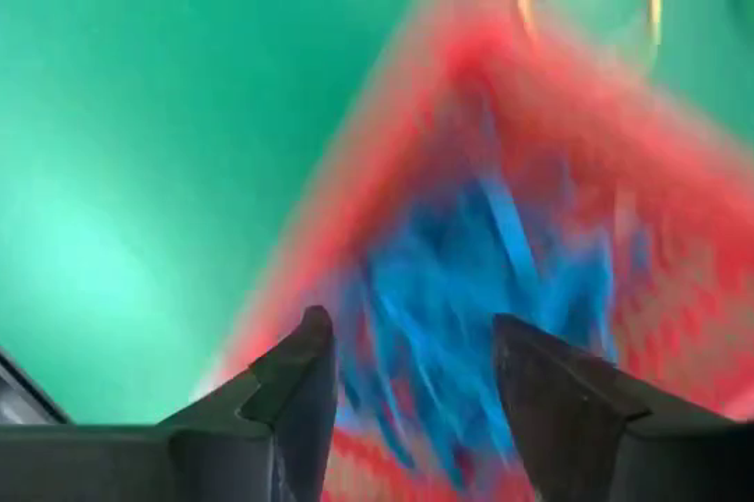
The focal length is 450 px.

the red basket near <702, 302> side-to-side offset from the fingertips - right: 9.9 cm
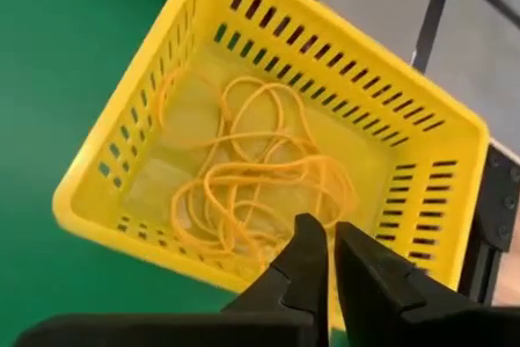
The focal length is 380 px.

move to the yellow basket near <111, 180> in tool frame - left: 7.6 cm, up: 0.6 cm and forward: 2.7 cm
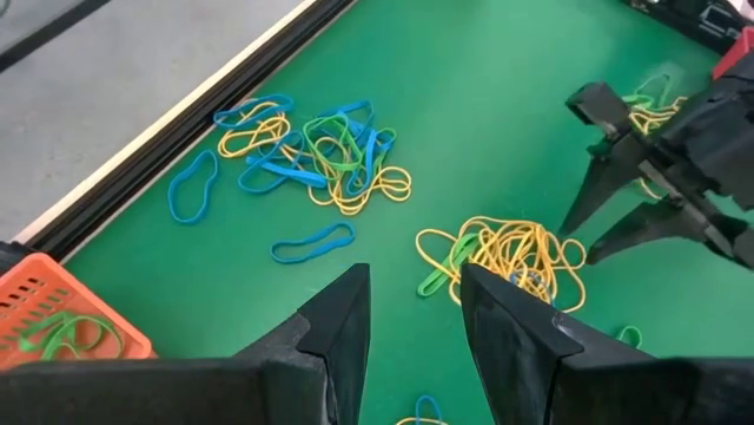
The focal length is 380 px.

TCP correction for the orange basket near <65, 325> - left: 24.8 cm and down: 11.9 cm
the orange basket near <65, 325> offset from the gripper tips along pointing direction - 14.2 cm
